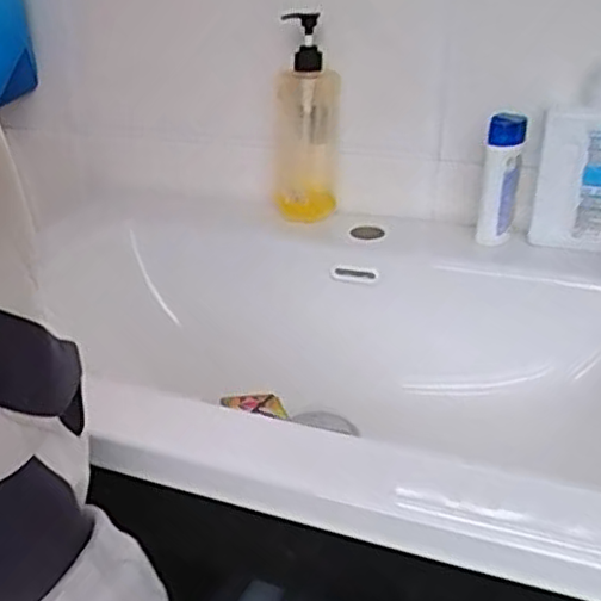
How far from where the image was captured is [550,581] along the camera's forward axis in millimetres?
419

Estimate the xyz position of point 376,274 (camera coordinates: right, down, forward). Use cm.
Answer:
(7.7, -2.7, 82.1)

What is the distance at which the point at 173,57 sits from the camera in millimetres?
932

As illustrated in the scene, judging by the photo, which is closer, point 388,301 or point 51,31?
point 388,301

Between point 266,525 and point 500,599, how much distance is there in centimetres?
14.6

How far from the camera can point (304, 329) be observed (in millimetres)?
845

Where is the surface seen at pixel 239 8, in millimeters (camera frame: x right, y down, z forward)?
(-72, -339, 878)

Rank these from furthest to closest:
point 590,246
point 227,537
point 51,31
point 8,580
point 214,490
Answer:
point 51,31 > point 590,246 > point 227,537 > point 214,490 > point 8,580

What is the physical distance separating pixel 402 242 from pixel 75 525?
1.802 feet

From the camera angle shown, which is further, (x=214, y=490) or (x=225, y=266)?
(x=225, y=266)

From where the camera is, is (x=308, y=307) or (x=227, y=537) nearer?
(x=227, y=537)

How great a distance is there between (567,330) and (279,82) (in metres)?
0.400

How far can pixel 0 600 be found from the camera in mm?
351

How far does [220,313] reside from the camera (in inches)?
34.24

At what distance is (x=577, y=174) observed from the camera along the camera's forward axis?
783 millimetres

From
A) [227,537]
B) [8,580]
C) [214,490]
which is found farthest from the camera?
[227,537]

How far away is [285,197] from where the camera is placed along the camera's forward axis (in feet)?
2.894

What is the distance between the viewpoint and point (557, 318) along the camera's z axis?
0.756 metres

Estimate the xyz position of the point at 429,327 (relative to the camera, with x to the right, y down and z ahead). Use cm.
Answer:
(12.8, 2.7, 79.9)

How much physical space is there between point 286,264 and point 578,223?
11.69 inches

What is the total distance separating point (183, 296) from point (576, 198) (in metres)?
0.424

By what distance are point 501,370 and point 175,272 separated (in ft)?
1.212

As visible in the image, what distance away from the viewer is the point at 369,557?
498mm
